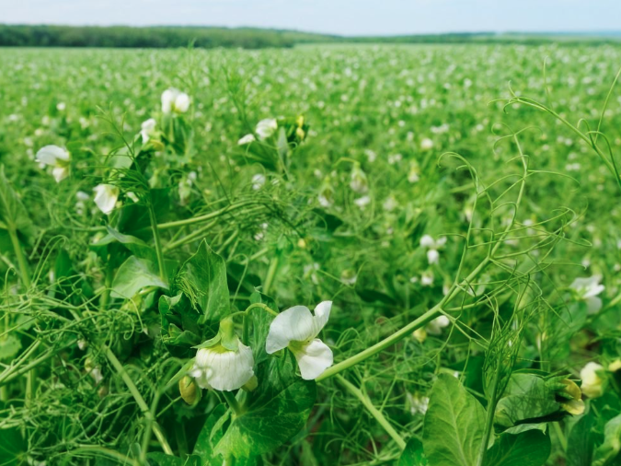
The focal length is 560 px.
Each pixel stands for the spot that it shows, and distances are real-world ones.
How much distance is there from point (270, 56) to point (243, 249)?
29.9 feet

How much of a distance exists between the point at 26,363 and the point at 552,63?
8558 millimetres

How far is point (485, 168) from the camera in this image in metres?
2.54

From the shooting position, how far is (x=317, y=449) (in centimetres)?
56

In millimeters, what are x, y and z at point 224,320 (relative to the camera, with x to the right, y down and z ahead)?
(-46, 46, 298)

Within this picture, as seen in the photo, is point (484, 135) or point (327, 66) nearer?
point (484, 135)

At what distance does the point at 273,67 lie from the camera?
7.67 metres

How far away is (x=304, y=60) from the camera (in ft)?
28.6

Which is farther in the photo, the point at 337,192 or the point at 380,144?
the point at 380,144

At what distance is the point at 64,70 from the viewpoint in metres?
7.78

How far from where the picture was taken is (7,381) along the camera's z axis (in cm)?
42

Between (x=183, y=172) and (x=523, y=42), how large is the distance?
17.4 metres

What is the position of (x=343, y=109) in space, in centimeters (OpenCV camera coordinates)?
(24, -89, 403)

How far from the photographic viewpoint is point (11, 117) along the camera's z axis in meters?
2.64

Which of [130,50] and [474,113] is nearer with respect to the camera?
[474,113]

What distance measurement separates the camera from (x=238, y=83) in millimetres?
704

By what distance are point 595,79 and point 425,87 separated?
7.75ft

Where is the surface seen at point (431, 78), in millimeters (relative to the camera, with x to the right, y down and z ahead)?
(1417, -1798, 6558)

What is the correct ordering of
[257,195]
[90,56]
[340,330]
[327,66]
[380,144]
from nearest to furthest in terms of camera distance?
1. [257,195]
2. [340,330]
3. [380,144]
4. [327,66]
5. [90,56]

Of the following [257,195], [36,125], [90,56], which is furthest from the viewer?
[90,56]

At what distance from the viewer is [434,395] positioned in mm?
325

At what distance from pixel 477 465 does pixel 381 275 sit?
0.61 meters

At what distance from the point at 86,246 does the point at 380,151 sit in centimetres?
243
